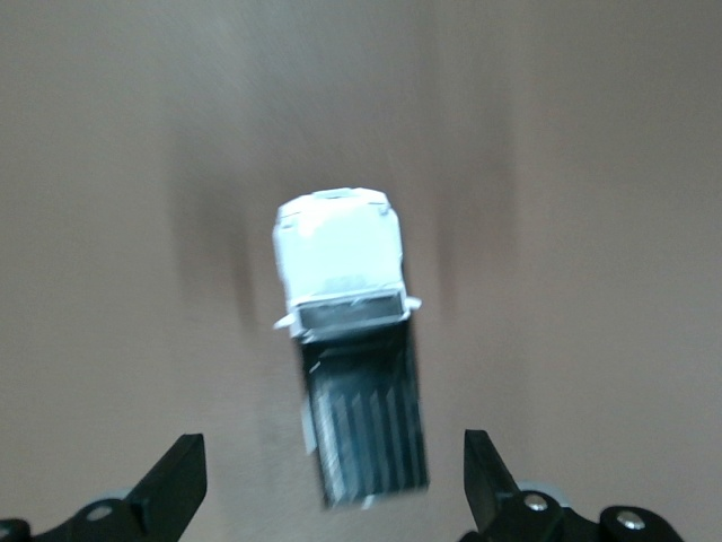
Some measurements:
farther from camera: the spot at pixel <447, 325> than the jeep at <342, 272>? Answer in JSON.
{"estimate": true}
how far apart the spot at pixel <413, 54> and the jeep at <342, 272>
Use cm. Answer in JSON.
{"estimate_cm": 10.7}
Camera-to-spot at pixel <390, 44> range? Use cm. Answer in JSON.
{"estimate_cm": 19.1}
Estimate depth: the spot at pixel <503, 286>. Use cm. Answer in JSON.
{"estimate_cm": 21.1}
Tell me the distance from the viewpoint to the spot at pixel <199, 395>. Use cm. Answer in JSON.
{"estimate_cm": 20.5}
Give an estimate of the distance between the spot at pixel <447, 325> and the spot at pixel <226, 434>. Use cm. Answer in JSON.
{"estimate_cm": 11.8}
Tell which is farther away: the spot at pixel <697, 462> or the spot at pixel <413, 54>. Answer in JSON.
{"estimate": "spot at pixel <697, 462>"}
